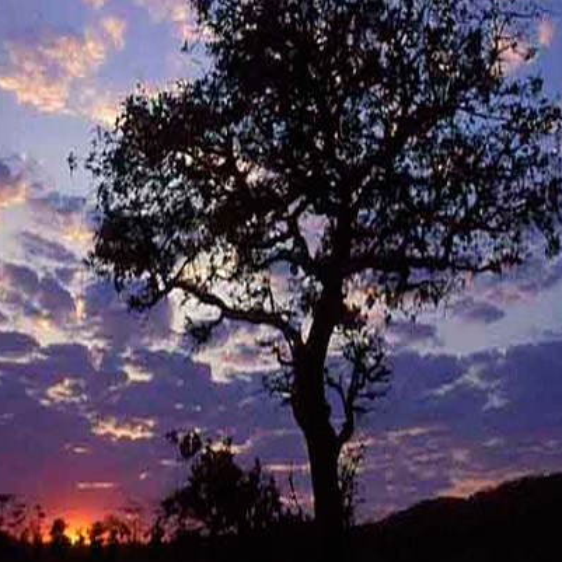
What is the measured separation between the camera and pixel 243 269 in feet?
88.2

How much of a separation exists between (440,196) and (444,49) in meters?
4.04

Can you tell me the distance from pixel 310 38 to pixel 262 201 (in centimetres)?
443

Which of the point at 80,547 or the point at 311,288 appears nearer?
the point at 80,547

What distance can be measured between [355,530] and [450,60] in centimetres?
1313

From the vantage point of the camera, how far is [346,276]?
25762mm

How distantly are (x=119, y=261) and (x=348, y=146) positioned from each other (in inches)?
280

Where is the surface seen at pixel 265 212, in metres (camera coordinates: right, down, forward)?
(-0.41, -1.81, 25.87)

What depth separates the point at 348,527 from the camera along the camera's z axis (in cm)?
2382

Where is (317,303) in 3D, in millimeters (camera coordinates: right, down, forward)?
(949, 582, 25629)

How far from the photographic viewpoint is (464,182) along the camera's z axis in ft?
82.5

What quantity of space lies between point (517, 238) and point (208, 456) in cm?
979

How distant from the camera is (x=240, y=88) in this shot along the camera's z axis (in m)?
25.6

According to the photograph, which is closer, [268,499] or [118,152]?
[268,499]

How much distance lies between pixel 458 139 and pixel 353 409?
7.56 meters

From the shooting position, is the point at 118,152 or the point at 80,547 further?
the point at 118,152

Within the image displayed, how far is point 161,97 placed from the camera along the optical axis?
27.0m

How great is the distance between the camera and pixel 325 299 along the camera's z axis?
25.0m

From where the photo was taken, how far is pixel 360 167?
991 inches

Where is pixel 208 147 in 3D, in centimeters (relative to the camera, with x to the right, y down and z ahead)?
(-196, -357, 2633)

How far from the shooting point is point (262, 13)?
25.8m
